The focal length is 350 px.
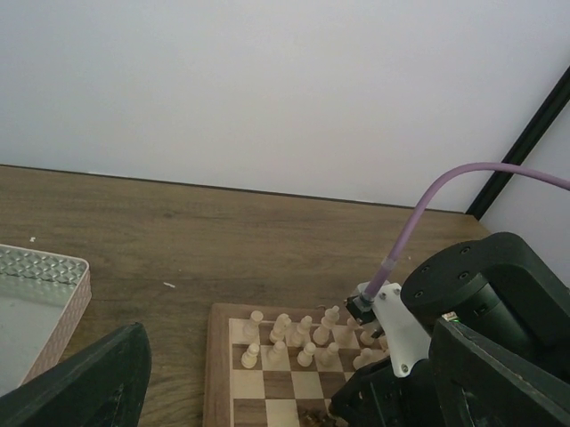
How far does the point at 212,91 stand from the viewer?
578 millimetres

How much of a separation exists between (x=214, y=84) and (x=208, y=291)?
336 mm

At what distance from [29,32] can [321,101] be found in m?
0.45

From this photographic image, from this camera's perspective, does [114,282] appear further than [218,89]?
No

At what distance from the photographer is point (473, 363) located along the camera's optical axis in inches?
2.89

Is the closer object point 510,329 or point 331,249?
point 510,329

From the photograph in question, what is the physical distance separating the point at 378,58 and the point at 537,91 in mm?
400

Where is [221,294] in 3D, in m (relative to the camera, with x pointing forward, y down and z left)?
(0.453, 0.102, 0.087)

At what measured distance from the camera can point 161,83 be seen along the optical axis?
550 millimetres

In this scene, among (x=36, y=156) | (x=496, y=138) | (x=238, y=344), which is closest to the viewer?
(x=238, y=344)

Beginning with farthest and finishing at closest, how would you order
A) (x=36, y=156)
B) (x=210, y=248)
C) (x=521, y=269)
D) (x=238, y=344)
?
(x=36, y=156) > (x=210, y=248) > (x=238, y=344) > (x=521, y=269)

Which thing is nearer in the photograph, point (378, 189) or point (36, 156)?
point (36, 156)

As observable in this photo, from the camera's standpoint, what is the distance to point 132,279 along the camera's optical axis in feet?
1.42

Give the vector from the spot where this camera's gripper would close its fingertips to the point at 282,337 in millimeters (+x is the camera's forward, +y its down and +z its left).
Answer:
(291, 100, 7)

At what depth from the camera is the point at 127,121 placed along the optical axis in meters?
0.57

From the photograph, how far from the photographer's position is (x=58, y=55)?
0.49 meters

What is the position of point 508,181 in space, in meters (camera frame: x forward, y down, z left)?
(0.856, -0.086, -0.543)

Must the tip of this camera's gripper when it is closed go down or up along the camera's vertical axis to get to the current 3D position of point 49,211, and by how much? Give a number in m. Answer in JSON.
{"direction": "up", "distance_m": 0.042}

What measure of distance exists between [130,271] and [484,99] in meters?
0.74

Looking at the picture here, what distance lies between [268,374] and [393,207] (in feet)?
1.77

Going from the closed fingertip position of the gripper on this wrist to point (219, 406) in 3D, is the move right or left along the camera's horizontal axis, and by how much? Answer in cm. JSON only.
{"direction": "left", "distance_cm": 6.4}

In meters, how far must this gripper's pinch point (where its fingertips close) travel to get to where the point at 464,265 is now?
0.13

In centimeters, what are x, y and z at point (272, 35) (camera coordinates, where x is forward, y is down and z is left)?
(54.7, -28.6, 2.6)

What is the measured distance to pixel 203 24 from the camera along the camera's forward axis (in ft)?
1.68

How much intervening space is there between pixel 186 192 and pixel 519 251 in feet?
1.76

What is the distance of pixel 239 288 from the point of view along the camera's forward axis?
470mm

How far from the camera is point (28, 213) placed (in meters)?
0.47
